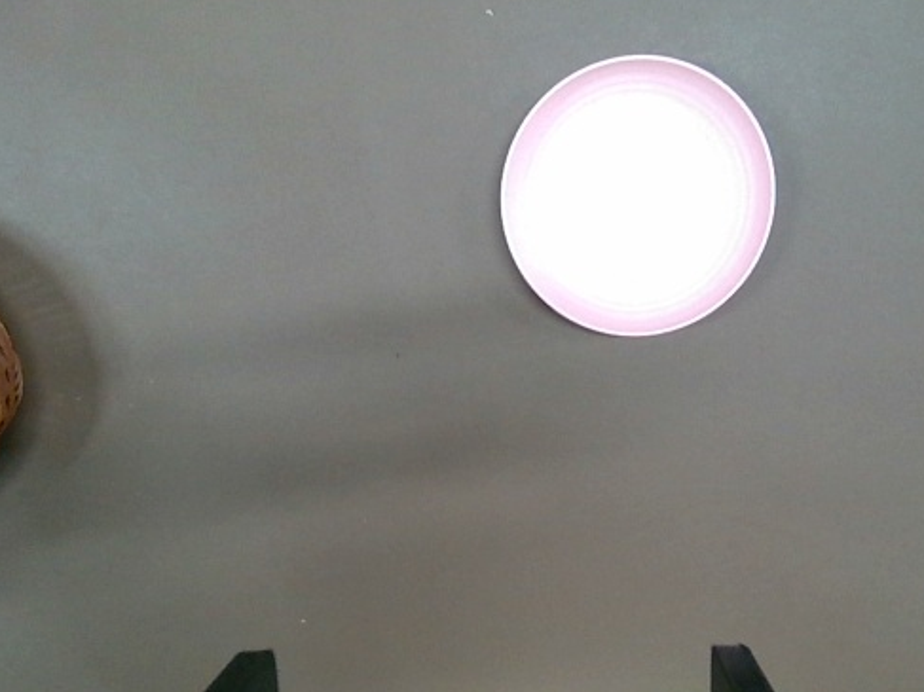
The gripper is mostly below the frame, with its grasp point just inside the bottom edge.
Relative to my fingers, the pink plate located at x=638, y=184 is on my right.
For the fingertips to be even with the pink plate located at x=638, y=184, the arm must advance 393 mm.
